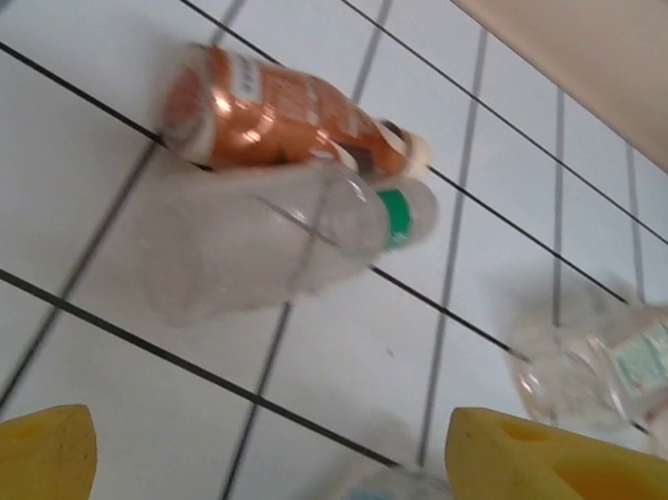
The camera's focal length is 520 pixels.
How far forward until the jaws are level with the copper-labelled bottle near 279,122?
approximately 0.170 m
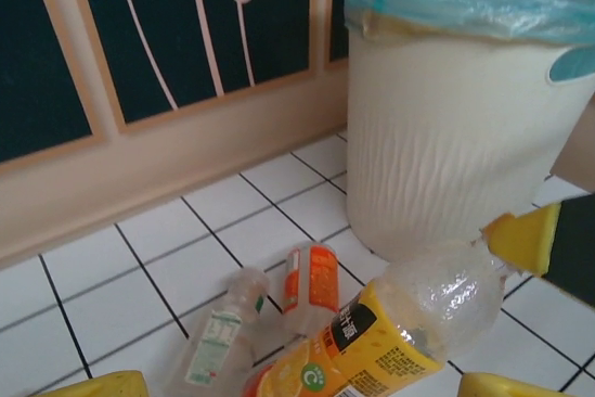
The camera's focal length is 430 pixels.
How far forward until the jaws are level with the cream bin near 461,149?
approximately 0.322 m
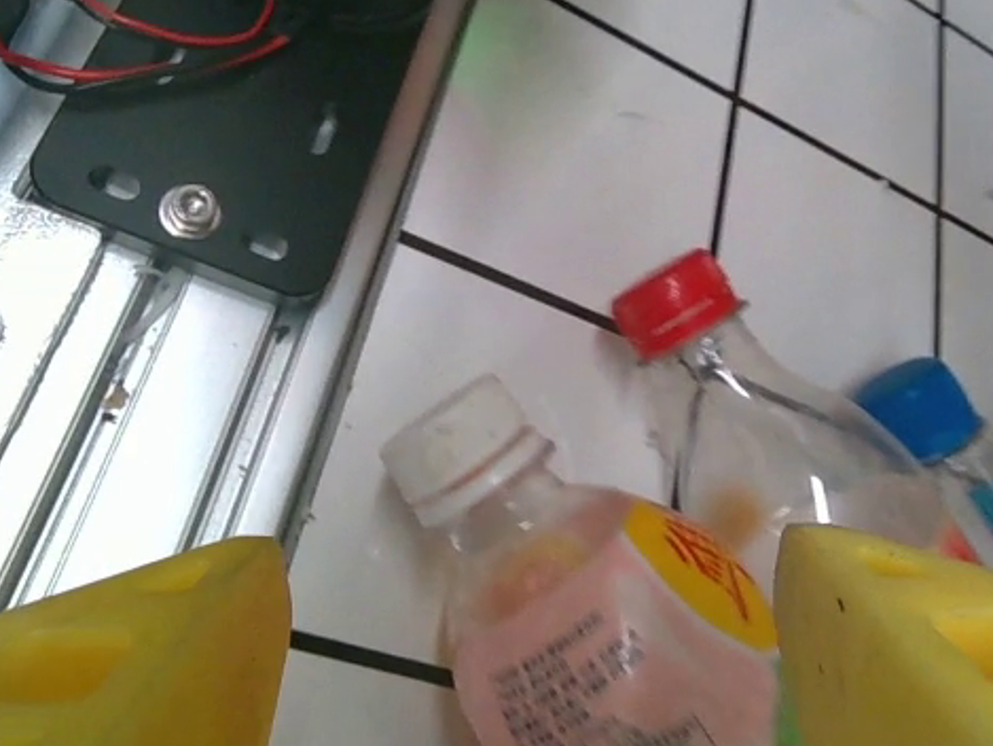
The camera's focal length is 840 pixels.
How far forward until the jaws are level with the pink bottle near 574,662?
approximately 0.030 m
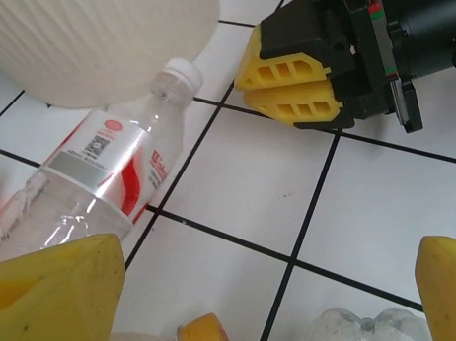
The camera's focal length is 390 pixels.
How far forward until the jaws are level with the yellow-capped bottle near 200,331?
approximately 0.048 m
